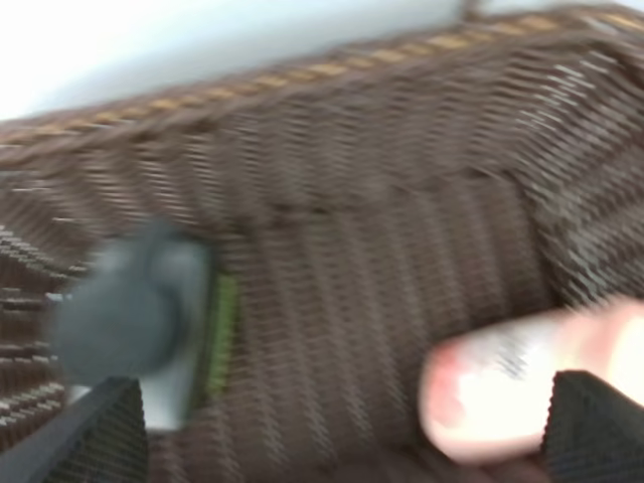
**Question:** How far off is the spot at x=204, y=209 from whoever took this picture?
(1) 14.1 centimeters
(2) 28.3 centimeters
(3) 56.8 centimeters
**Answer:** (2) 28.3 centimeters

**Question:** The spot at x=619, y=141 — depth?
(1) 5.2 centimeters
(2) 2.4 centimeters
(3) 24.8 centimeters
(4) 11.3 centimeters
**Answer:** (3) 24.8 centimeters

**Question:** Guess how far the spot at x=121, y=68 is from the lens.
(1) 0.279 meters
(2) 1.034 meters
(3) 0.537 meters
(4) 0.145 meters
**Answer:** (1) 0.279 meters

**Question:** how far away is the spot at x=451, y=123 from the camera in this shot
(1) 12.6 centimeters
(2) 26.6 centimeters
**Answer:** (2) 26.6 centimeters

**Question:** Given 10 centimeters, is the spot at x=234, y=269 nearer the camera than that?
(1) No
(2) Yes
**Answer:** (1) No

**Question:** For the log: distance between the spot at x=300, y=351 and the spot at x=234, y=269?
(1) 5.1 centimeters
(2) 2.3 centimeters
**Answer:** (1) 5.1 centimeters

